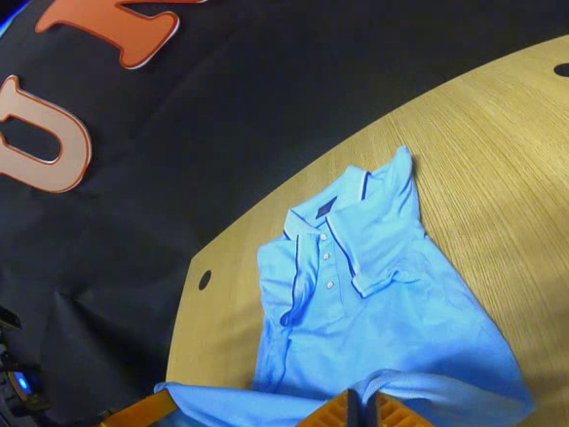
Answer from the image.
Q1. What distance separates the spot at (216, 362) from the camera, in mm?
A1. It's roughly 458 mm from the lens.

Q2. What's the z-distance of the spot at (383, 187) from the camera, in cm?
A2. Maybe 38.1 cm.

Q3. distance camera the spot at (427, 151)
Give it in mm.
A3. Maybe 375 mm.

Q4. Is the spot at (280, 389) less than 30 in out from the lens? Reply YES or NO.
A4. YES

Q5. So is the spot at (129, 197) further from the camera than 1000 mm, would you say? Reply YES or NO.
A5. NO

